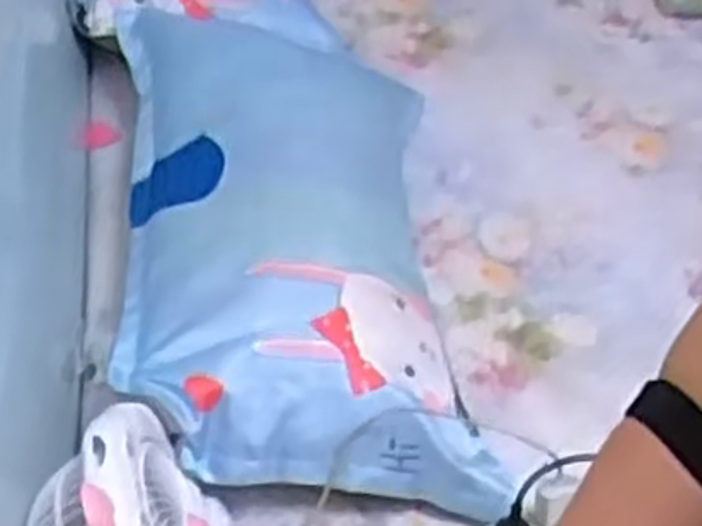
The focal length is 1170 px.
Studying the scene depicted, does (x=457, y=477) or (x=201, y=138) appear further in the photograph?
(x=201, y=138)

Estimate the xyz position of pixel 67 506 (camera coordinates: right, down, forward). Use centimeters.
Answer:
(-23.4, 20.1, 97.1)

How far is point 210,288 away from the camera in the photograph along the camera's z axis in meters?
1.18

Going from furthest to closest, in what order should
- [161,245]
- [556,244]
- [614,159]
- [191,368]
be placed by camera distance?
[614,159]
[556,244]
[161,245]
[191,368]

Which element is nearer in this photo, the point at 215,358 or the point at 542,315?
the point at 215,358

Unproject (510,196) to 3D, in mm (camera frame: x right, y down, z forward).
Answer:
(209, -87, 1537)

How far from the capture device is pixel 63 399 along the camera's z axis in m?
1.32

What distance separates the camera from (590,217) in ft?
4.85

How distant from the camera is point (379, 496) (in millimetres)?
1188

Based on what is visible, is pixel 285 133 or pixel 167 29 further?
pixel 167 29

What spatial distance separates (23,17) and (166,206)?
0.44 m

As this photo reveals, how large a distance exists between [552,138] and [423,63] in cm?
27.8

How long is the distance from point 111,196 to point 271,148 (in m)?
0.31

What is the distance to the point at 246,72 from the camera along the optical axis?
4.935ft

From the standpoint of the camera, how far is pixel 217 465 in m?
1.11

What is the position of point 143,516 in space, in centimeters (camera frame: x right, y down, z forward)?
(-16.2, 19.9, 92.2)

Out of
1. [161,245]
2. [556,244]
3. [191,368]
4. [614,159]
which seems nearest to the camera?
[191,368]

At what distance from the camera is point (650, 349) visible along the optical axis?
4.469ft

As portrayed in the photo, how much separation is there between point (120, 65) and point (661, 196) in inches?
30.50

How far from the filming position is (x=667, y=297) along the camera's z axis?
1416mm

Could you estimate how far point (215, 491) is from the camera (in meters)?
1.12

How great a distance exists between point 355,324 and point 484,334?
227 millimetres

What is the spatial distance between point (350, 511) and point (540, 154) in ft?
2.07
